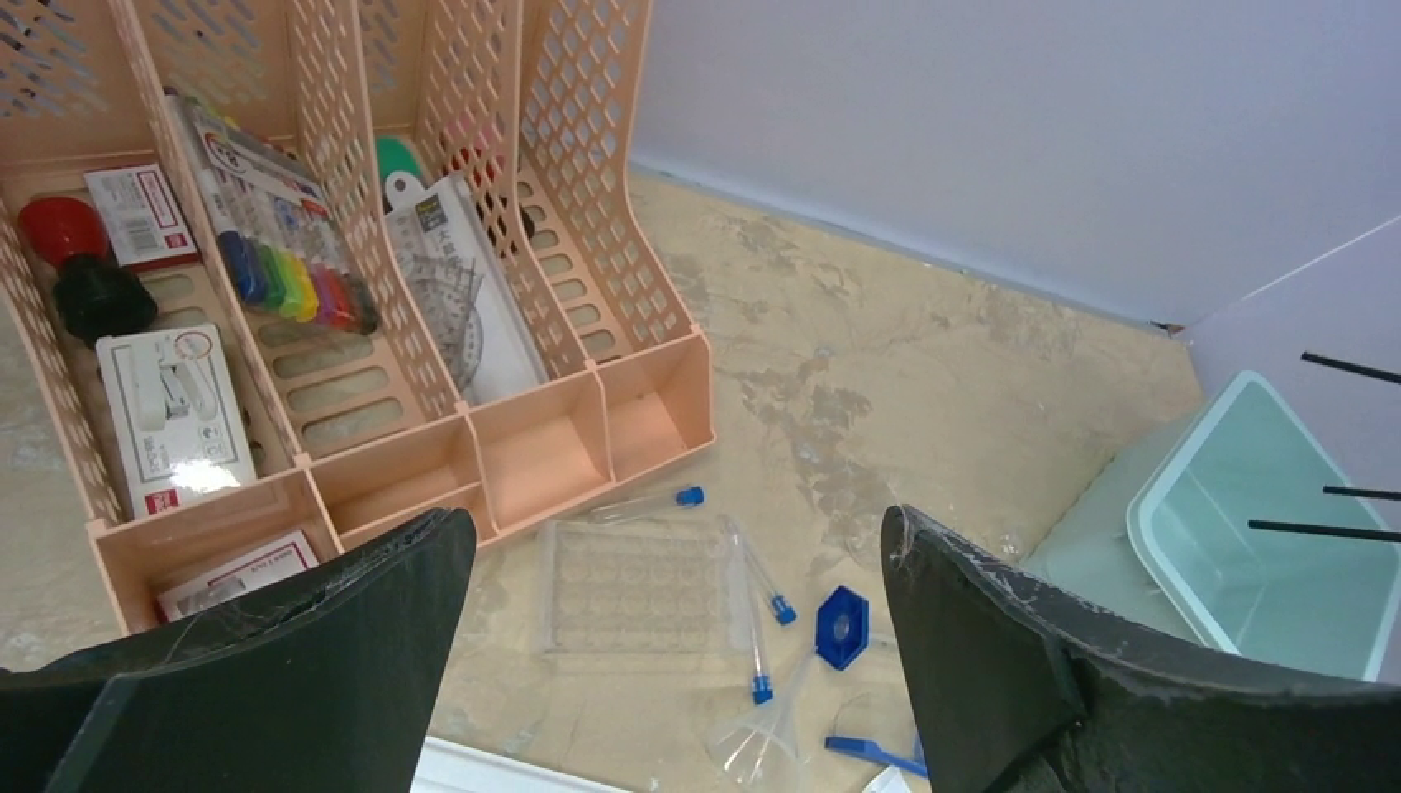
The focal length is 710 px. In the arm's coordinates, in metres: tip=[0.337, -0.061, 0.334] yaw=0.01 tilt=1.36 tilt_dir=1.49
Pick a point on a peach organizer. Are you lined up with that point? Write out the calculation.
Peach organizer: at (488, 78)
Going straight down, the gripper lands at: (475, 697)
Gap right in the image ≈ -0.062 m
Gap up in the image ≈ 0.313 m
Image right, in the arm's axes = (cos(yaw), sin(yaw)) = (cos(0.01), sin(0.01)) = (1.000, 0.010)
Image up, in the arm's axes = (-sin(yaw), cos(yaw)) = (-0.010, 1.000)
Move = gap right × image right + gap up × image up = -0.062 × (1.000, 0.010) + 0.313 × (-0.010, 1.000) = (-0.065, 0.312) m
Goal = tip + move = (0.337, -0.061) + (-0.065, 0.312) = (0.272, 0.251) m
Length of the move = √((-0.065)² + 0.312²) = 0.319 m
Lined up (within 0.02 m)? 0.319 ≥ 0.02, so no
